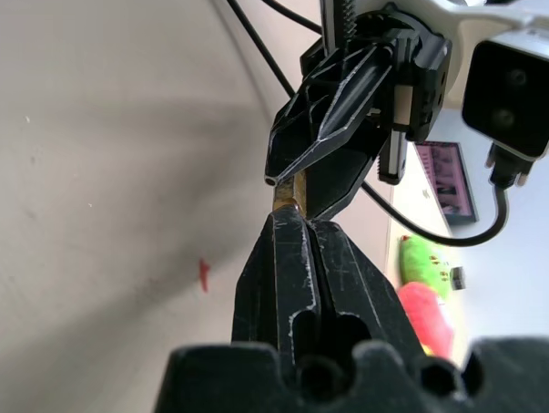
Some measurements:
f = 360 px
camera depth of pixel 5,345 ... 11 centimeters
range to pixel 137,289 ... 15 centimeters
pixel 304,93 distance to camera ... 13 centimeters
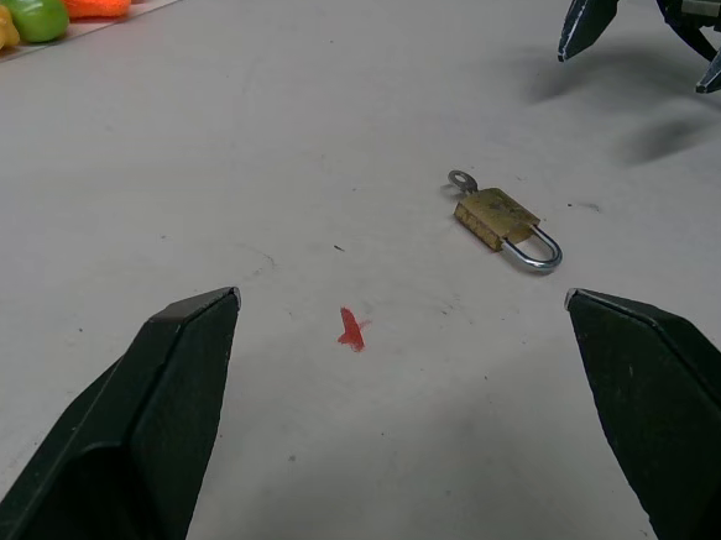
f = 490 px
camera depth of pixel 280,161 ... 21 centimeters
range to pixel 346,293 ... 16 centimeters
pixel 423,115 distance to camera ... 25 centimeters
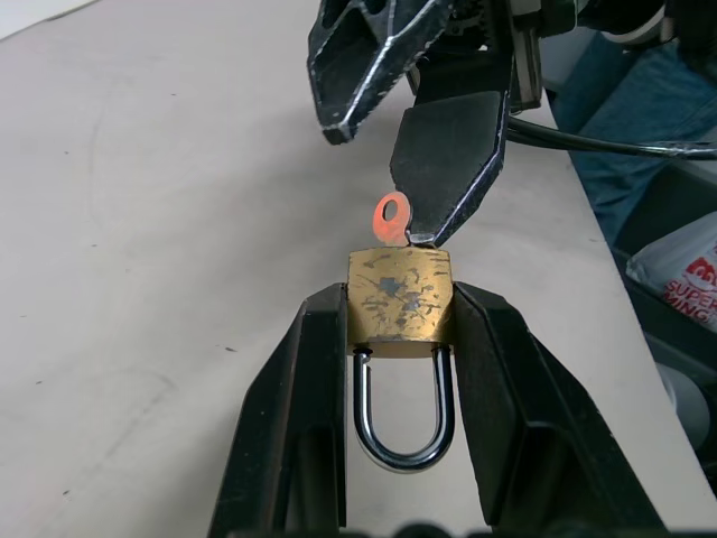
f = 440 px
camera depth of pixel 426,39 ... 8 centimeters
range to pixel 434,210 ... 11 centimeters
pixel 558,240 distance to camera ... 27 centimeters
